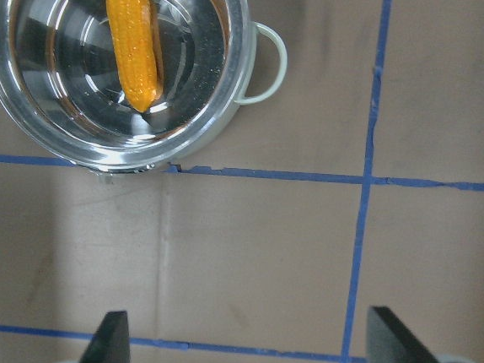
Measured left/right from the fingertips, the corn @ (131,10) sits 95 mm left.
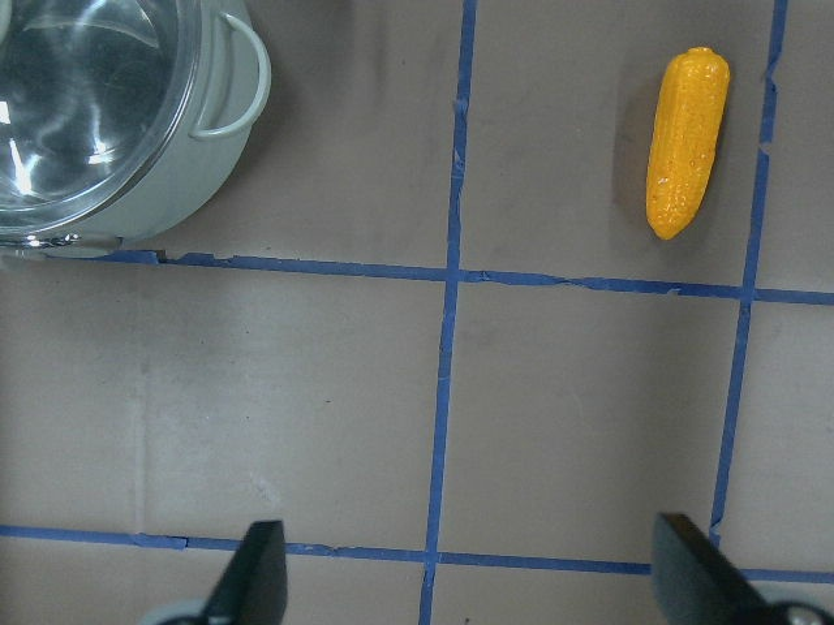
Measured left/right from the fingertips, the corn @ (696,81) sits 182 mm right.
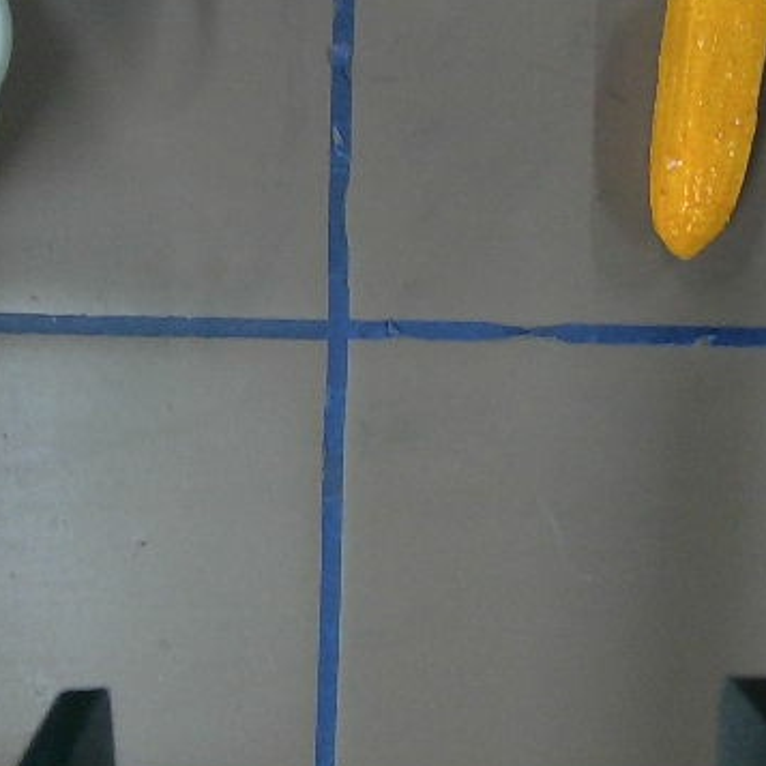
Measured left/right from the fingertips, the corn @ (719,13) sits 152 mm right.
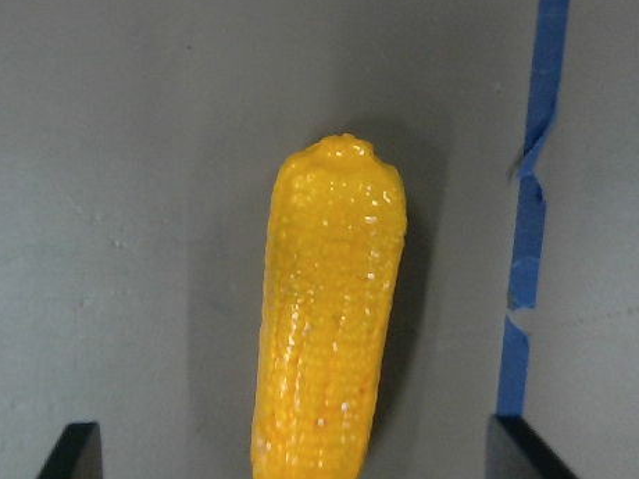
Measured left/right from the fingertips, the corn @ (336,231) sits 15 mm right.
